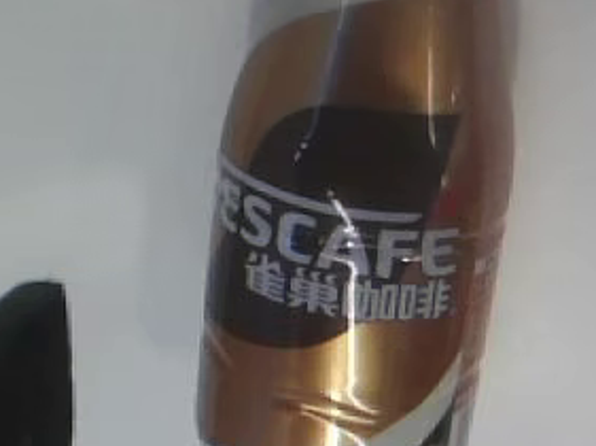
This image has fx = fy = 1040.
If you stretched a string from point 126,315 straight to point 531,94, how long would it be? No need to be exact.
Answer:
12 centimetres
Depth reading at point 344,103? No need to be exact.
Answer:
18 centimetres
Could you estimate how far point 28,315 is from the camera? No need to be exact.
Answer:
11 centimetres
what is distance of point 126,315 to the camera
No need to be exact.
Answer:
27 centimetres
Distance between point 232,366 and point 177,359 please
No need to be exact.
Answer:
7 centimetres
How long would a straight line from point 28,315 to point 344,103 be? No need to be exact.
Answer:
9 centimetres
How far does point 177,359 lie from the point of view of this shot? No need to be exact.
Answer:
28 centimetres
